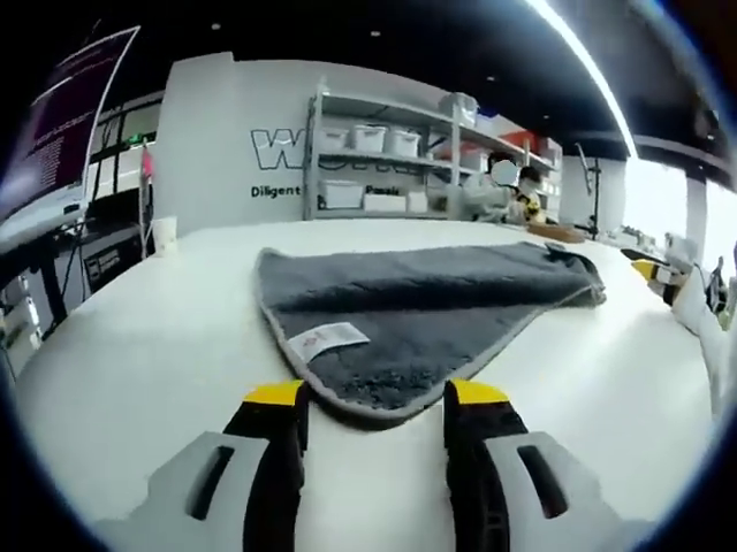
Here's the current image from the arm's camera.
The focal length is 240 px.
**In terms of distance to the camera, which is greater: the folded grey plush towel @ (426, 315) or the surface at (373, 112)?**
surface at (373, 112)

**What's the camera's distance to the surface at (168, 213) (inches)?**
70

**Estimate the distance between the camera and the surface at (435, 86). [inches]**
105

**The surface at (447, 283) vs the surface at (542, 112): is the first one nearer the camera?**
yes

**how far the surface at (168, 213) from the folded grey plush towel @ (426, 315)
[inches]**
108

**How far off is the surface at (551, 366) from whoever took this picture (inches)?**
5

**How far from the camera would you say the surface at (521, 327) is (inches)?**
8

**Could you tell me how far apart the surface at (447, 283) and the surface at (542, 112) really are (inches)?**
187

